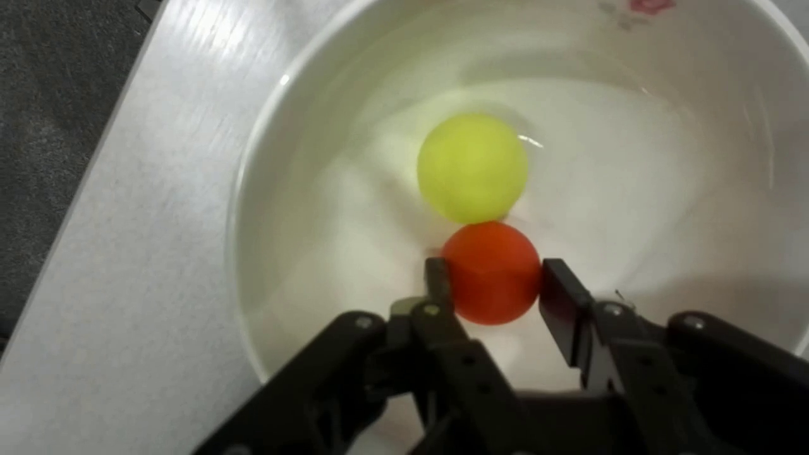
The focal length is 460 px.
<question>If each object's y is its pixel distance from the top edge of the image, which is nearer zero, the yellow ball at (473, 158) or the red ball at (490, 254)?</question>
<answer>the yellow ball</answer>
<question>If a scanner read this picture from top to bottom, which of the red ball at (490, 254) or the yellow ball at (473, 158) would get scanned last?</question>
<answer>the red ball</answer>
